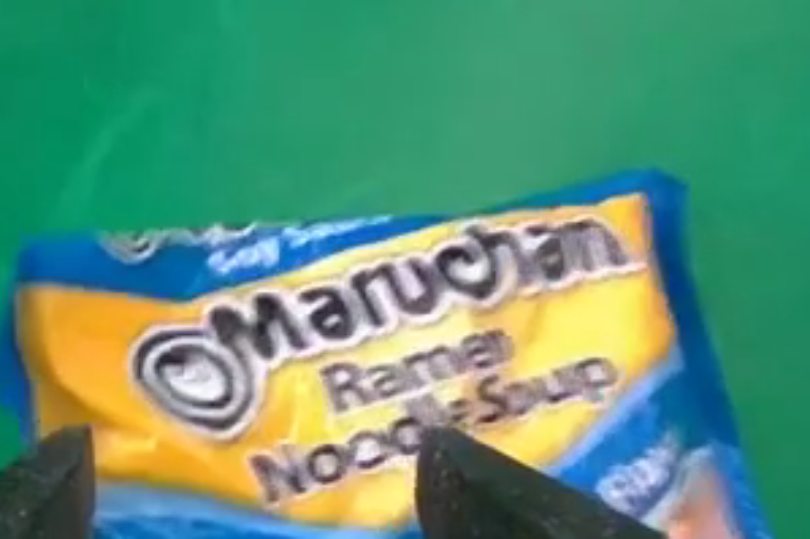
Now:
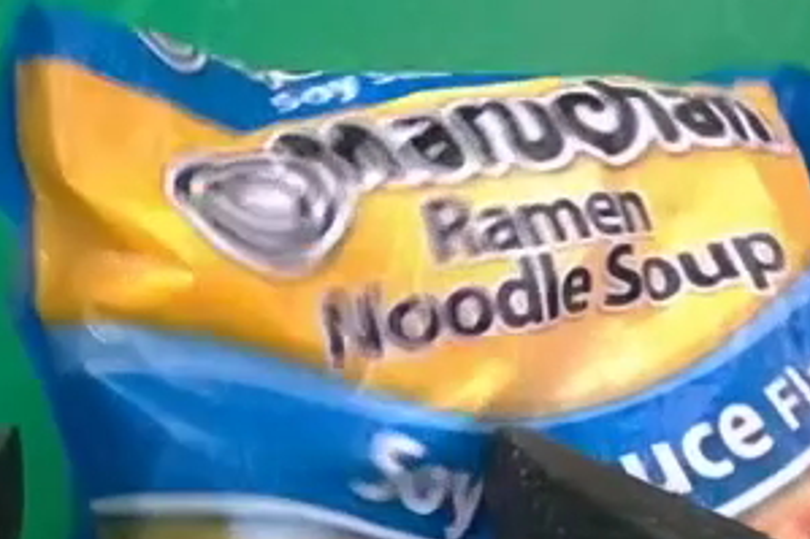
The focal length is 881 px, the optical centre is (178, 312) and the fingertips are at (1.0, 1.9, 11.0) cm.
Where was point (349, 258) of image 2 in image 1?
[267, 420]
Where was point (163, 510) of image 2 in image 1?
out of view
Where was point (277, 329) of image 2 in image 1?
[219, 479]
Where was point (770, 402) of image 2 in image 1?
[605, 493]
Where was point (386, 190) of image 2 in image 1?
[292, 362]
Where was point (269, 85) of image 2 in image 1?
[207, 246]
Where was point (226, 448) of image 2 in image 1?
out of view
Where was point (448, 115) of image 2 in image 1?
[345, 283]
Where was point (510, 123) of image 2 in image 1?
[394, 287]
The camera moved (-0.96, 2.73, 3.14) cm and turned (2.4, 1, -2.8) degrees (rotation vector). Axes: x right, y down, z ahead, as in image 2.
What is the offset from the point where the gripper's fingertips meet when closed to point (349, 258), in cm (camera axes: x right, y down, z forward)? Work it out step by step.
Match in image 1: (267, 420)
Lens distortion: small
With the camera's turn undone = (267, 420) rotated by (-2.4, -1, 2.8) degrees = (246, 461)
Disparity in y = 461 − 258 = 203 px
Pixels from centre = 461 − 312 = 149 px
Depth = (focal length × move down − pixels from centre × move ahead) ÷ disparity = (881 × 2.73 − 149 × 3.14) ÷ 203 = (2405.13 − 467.86) ÷ 203 = 1937.27 ÷ 203 = 9.5 cm
Right of the camera = (x − centre x) × depth ÷ focal length = (349 − 178) × 9.5 ÷ 881 = 1.8 cm
Down from the camera = (y − centre y) × depth ÷ focal length = (258 − 312) × 9.5 ÷ 881 = -0.6 cm
From the fingertips = (right, down, depth) − fingertips = (1.8, -0.6, 9.5) − (1.0, 1.9, 11.0) = (0.8, -2.5, -1.5) cm
Between the fingers? no
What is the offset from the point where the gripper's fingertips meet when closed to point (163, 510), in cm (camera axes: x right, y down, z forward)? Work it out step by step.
Match in image 1: out of view, so can't triangulate
Depth ≈ 9.1 cm
Right of the camera = (x − centre x) × depth ÷ focal length = (163 − 178) × 9.1 ÷ 881 = -0.2 cm
Down from the camera = (y − centre y) × depth ÷ focal length = (510 − 312) × 9.1 ÷ 881 = 2.0 cm
From the fingertips = (right, down, depth) − fingertips = (-0.2, 2.0, 9.1) − (1.0, 1.9, 11.0) = (-1.2, 0.1, -1.9) cm
Between the fingers? yes
